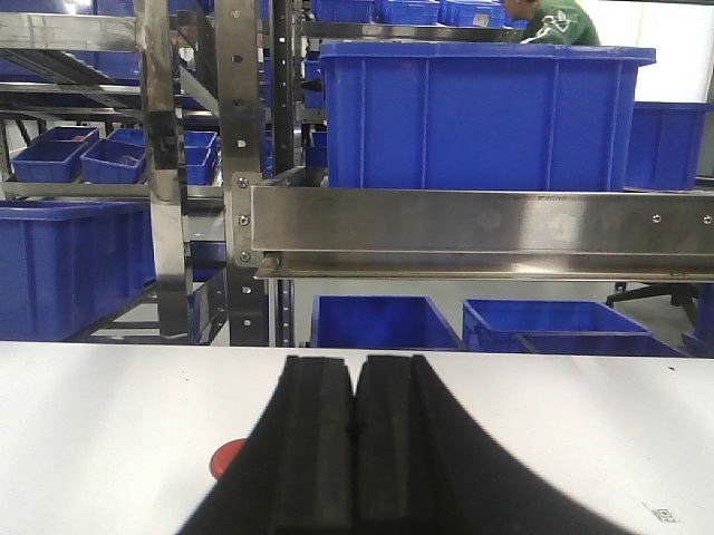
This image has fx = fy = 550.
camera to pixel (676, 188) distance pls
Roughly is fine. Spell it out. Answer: one thousand thirty millimetres
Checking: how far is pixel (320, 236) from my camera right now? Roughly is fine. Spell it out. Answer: five hundred ninety-one millimetres
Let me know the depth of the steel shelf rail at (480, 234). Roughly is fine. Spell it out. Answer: five hundred ninety-five millimetres
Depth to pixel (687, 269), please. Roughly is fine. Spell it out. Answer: six hundred twenty-seven millimetres
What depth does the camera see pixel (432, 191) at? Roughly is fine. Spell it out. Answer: five hundred eighty-five millimetres
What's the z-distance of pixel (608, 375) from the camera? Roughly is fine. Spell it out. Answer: six hundred thirty-one millimetres
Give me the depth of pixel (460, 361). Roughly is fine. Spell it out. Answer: five hundred eighty-six millimetres
